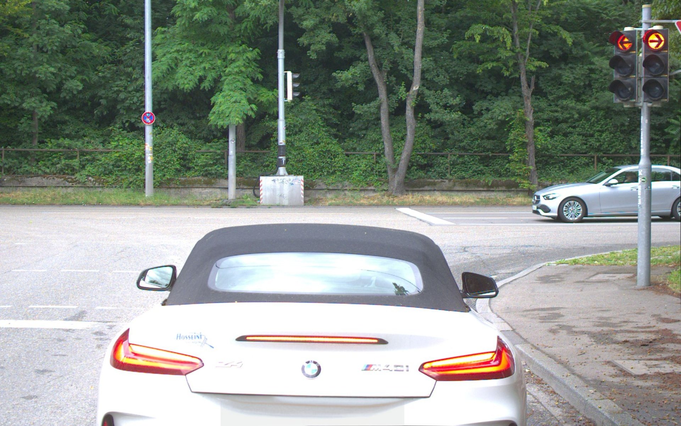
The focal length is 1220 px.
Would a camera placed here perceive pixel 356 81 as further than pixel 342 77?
No

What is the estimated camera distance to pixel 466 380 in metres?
4.74

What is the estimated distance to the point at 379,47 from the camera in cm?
4024

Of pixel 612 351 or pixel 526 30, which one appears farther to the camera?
pixel 526 30

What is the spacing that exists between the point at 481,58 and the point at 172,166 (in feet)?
45.8

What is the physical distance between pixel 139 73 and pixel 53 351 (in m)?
33.1

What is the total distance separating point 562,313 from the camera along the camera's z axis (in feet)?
43.9

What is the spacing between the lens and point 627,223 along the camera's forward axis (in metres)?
30.1

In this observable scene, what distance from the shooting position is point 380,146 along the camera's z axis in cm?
4164

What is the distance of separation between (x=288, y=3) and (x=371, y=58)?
135 inches

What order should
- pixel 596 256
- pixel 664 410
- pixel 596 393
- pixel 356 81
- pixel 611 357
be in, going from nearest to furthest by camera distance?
pixel 664 410 < pixel 596 393 < pixel 611 357 < pixel 596 256 < pixel 356 81

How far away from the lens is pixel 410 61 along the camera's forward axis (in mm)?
40499

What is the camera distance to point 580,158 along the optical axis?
137 feet

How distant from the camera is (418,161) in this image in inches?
1578

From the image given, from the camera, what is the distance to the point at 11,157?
40992 millimetres

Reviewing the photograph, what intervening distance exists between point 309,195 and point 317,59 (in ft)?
23.8

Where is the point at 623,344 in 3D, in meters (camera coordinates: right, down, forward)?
(2.56, 1.21, 10.90)

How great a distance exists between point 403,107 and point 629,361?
103 ft

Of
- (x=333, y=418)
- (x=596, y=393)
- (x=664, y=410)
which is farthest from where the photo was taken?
(x=596, y=393)

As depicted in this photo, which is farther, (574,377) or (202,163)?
(202,163)

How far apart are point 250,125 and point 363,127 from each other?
13.2ft

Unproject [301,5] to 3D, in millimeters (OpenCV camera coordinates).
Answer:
(-1360, -7387, 44536)

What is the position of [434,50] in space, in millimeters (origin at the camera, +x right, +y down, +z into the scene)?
(3270, -5342, 41303)
